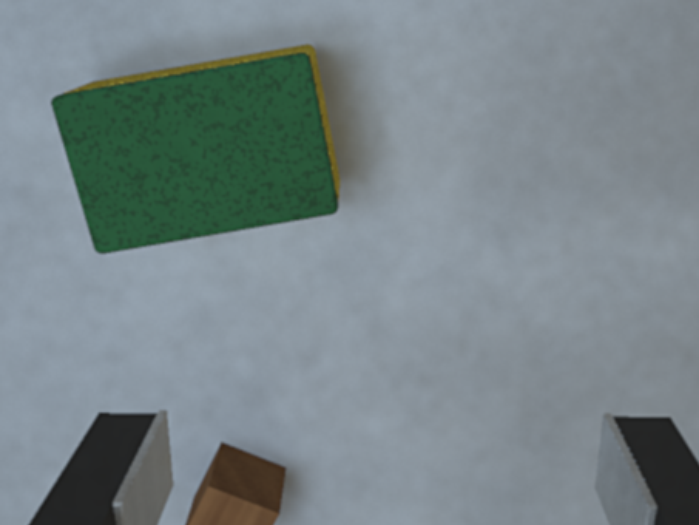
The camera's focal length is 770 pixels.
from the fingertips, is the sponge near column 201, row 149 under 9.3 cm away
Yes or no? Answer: no
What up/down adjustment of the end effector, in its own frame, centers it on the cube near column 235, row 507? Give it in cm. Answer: 10.9 down
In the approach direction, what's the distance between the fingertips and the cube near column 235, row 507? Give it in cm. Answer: 11.4
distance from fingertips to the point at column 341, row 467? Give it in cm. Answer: 18.8
